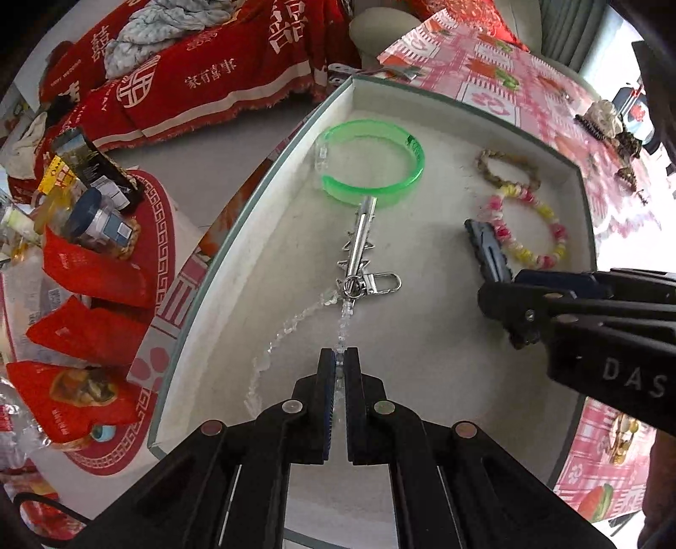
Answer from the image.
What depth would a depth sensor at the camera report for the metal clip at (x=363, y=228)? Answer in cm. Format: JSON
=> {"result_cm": 14.2}
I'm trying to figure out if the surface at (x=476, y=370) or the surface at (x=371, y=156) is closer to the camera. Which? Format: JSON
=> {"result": "surface at (x=476, y=370)"}
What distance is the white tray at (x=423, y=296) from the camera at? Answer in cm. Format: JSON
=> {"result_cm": 13.6}
